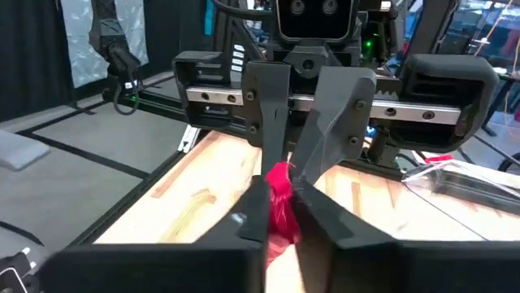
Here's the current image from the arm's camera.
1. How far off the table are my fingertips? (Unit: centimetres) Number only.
19.2
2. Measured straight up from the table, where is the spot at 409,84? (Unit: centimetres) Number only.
23.2
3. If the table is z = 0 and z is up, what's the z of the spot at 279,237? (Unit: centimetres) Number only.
18.6
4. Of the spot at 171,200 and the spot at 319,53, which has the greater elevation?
spot at 319,53
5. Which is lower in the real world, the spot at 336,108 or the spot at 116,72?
spot at 116,72
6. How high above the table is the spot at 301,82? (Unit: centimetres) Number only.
22.0
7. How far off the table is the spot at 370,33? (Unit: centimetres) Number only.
25.3
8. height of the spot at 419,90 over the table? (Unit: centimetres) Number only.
23.0
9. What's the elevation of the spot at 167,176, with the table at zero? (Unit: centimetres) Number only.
0.0
